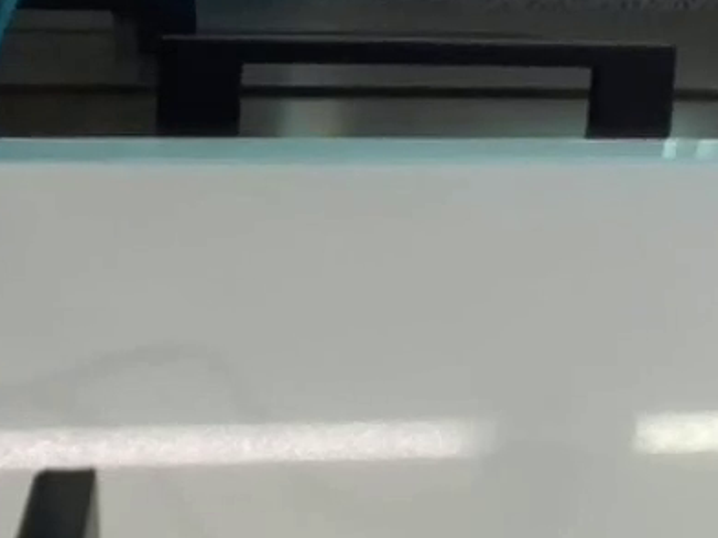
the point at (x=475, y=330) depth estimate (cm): 48.1
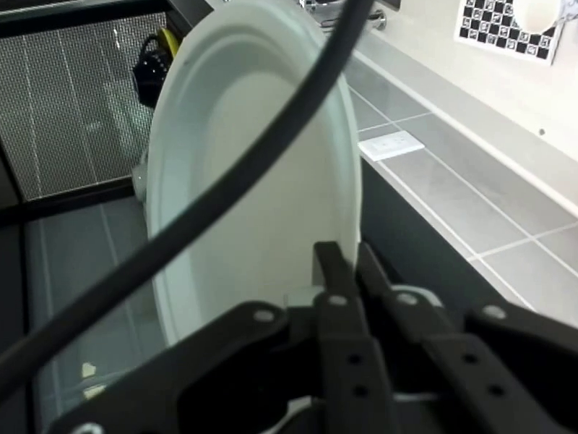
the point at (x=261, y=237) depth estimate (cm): 22.7
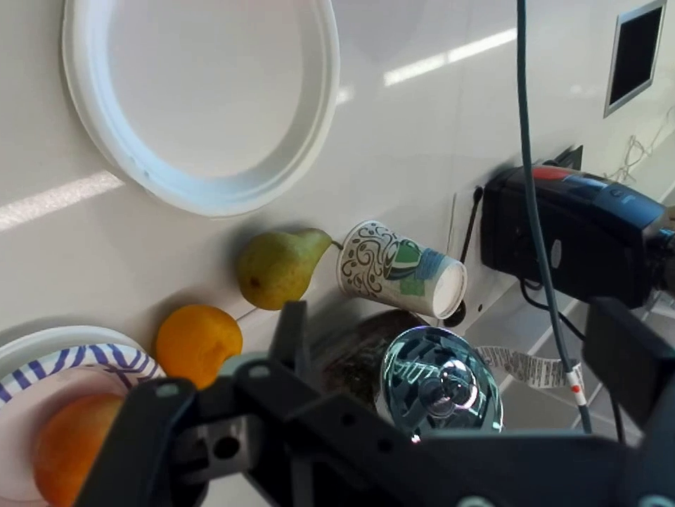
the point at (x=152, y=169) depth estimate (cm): 37.0
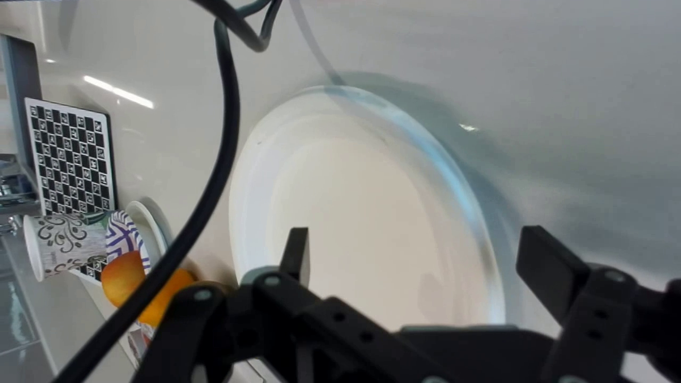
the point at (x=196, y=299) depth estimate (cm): 10.3
